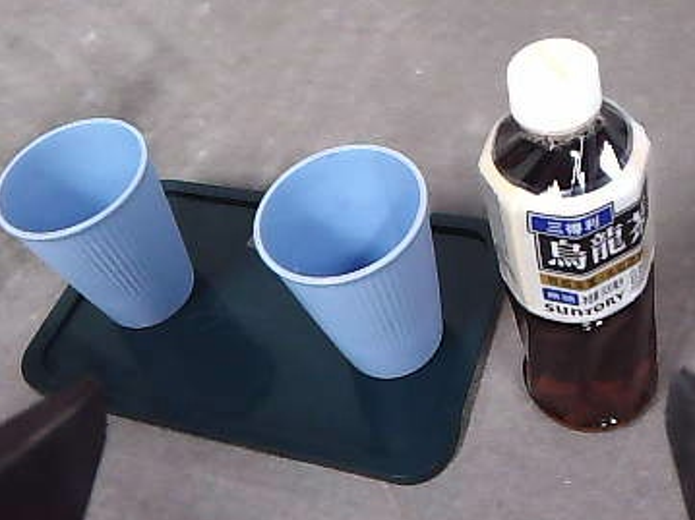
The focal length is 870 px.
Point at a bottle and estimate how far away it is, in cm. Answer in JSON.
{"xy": [560, 165], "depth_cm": 30.0}
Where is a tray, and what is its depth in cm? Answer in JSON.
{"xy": [239, 370], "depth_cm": 48.1}
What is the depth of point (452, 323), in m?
0.470
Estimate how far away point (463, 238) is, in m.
0.508
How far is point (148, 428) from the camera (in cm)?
47.4
